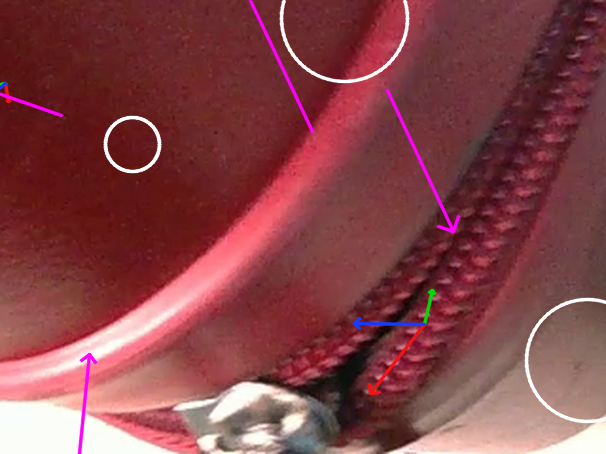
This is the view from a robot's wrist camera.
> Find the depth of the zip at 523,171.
70 mm
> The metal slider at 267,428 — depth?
75 mm
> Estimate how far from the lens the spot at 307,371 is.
72 mm
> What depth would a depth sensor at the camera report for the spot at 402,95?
61 mm
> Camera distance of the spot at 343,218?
63 mm
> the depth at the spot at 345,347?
71 mm
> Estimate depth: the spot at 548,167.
71 mm
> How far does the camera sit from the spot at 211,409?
74 mm
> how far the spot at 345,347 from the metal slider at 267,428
12 mm
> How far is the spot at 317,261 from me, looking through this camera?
64 mm
